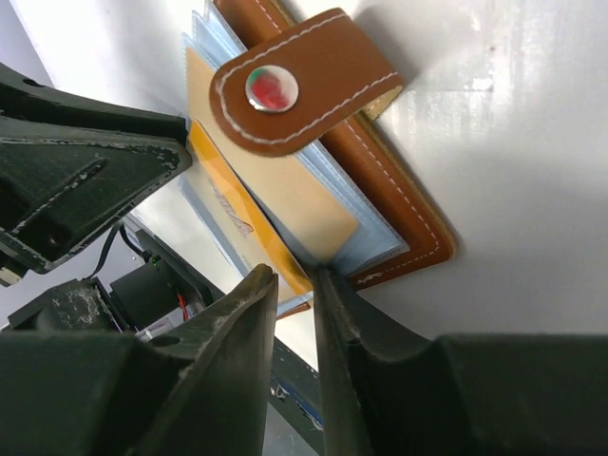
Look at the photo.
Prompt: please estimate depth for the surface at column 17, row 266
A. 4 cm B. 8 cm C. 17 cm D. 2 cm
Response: C.

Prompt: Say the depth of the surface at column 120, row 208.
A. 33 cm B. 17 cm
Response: B.

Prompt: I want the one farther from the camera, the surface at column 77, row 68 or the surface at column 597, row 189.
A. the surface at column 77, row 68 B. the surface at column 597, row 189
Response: A.

